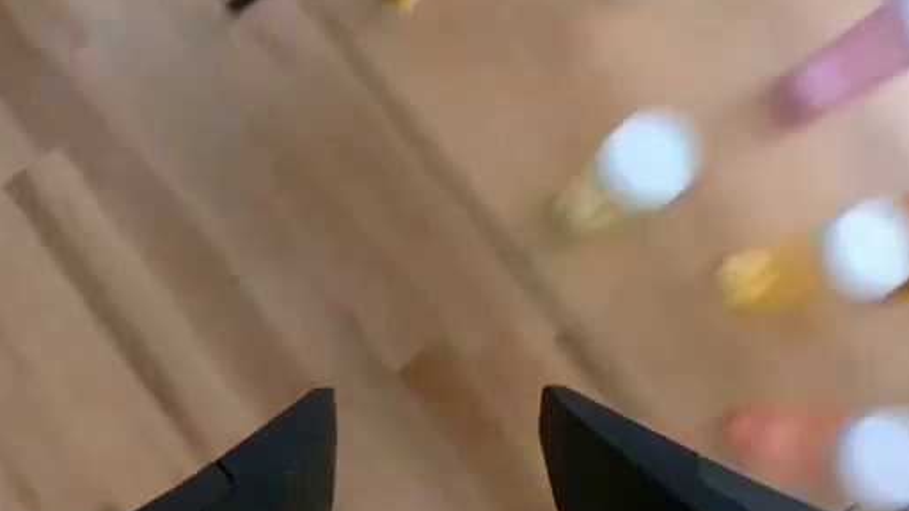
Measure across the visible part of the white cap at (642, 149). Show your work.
Real size ≈ 2.6 cm
Endpoints: (619, 126), (683, 190)
Size in pixels = √((683 − 619)² + (190 − 126)²) = 91 px
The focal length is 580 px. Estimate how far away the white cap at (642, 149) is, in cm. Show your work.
Distance from the camera = focal length × real size / size in pixels = 580 × 2.6 / 91 = 16.6 cm
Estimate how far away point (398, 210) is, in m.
0.38
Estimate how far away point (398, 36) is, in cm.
23.1
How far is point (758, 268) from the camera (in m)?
0.22
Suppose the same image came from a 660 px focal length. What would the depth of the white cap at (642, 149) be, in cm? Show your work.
Distance from the camera = focal length × real size / size in pixels = 660 × 2.6 / 91 = 18.9 cm
